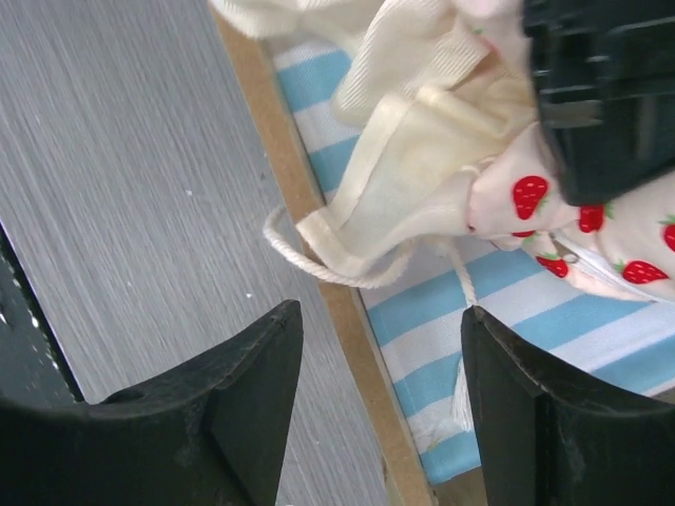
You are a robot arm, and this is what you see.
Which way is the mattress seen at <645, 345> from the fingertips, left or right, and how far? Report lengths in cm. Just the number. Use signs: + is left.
-14.0
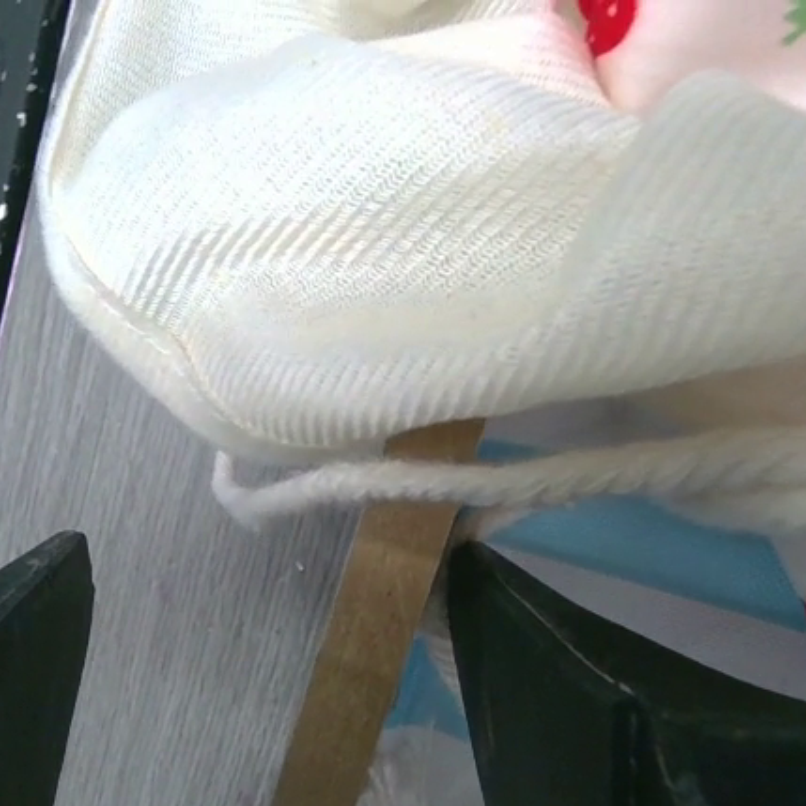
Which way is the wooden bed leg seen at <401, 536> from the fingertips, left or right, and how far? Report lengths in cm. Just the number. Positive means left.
-1.9
